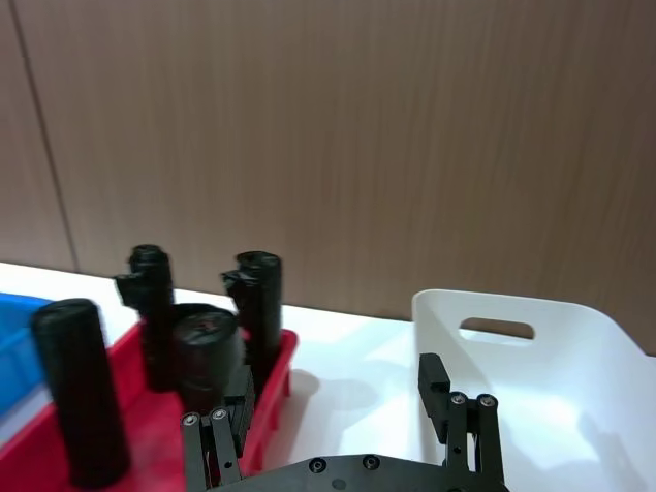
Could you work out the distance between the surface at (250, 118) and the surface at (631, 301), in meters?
0.536 m
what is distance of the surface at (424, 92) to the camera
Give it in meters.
0.469 m
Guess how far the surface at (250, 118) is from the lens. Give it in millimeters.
525 mm
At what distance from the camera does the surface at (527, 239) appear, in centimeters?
50.7 cm
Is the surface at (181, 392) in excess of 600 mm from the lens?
no
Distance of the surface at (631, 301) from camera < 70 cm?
yes
